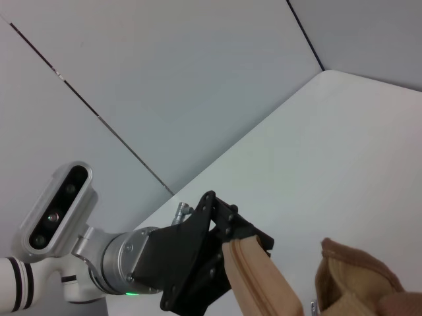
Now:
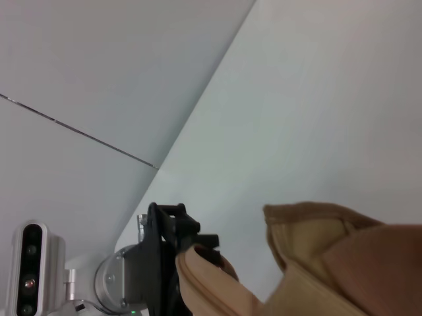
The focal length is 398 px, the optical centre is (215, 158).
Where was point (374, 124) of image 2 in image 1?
[409, 215]
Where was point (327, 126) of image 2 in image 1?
[359, 203]
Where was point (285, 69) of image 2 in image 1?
[330, 138]
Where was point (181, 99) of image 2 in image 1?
[217, 133]
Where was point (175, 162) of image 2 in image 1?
[191, 191]
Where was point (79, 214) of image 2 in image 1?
hidden
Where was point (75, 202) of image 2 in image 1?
hidden
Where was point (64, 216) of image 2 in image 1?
hidden
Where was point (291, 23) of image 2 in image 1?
[346, 99]
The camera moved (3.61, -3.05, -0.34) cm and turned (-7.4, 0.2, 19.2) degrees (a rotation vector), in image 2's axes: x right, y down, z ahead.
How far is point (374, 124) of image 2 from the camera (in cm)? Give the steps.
In image 1: (409, 215)
Lens distortion: small
With the camera's turn undone = (409, 215) rotated by (7.4, -0.2, -19.2) degrees = (407, 98)
Parallax in x = 407 - 374 = 33 px
Pixels from centre = 407 - 215 = 192 px
Depth = (focal length × move right - pixels from centre × move ahead) / parallax = (398 × 3.61 - 192 × (-0.34)) / 33 = (1436.78 - (-65.28)) / 33 = 1502.06 / 33 = 45.5 cm
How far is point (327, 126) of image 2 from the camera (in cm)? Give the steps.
In image 1: (359, 203)
Lens distortion: small
With the camera's turn undone = (359, 203) rotated by (7.4, -0.2, -19.2) degrees = (356, 103)
Parallax in x = 356 - 327 = 29 px
Pixels from centre = 356 - 215 = 141 px
Depth = (focal length × move right - pixels from centre × move ahead) / parallax = (398 × 3.61 - 141 × (-0.34)) / 29 = (1436.78 - (-47.94)) / 29 = 1484.72 / 29 = 51.2 cm
